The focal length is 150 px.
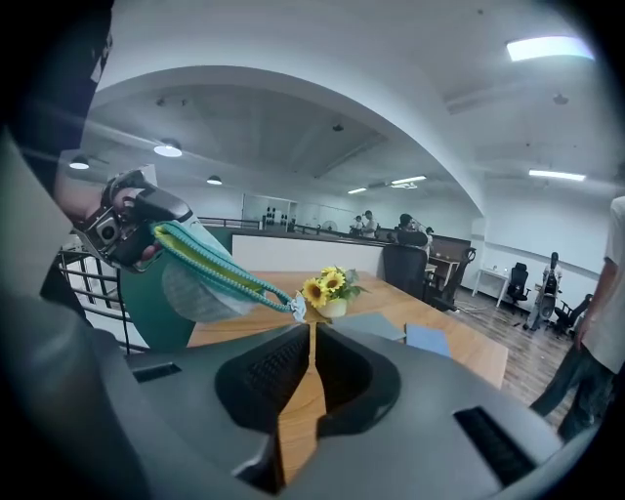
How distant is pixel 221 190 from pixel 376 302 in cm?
465.8

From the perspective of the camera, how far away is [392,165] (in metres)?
3.41

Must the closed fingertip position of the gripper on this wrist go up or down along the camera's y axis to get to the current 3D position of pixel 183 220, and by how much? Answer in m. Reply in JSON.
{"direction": "up", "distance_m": 0.086}

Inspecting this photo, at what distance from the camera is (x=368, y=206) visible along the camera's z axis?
16.864 ft

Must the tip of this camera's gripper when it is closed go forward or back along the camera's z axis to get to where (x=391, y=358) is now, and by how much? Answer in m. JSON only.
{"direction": "back", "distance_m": 0.057}

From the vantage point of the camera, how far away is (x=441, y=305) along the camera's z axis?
1.08m

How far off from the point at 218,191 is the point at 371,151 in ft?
13.85

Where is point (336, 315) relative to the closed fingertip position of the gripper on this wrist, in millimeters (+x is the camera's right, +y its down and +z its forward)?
(88, 176, 378)

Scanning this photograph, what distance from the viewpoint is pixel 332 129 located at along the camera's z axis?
2.41 m

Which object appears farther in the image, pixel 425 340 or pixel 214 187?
pixel 214 187

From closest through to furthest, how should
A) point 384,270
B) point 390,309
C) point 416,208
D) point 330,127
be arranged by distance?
point 390,309 < point 384,270 < point 330,127 < point 416,208

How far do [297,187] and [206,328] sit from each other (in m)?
4.70

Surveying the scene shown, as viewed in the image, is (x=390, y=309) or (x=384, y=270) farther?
(x=384, y=270)

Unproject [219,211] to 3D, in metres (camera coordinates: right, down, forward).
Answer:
(-2.720, -1.124, 3.785)

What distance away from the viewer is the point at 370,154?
123.50 inches

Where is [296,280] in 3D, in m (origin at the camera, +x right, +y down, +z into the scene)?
(-0.090, 0.165, 0.779)

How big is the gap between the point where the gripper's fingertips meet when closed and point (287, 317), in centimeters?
40.6

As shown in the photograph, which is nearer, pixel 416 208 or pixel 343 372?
pixel 343 372

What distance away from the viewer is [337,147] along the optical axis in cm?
310.6

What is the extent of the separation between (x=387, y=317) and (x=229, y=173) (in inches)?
188.07

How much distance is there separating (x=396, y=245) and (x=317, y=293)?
1002 mm

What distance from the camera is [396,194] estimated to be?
486.5 cm

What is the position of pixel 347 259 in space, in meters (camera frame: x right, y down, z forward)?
(0.246, 0.066, 1.049)

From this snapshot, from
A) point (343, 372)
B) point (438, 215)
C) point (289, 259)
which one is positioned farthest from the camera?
point (438, 215)

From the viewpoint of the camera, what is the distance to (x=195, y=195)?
11.188 feet

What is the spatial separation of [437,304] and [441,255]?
3770mm

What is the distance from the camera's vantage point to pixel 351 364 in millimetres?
61
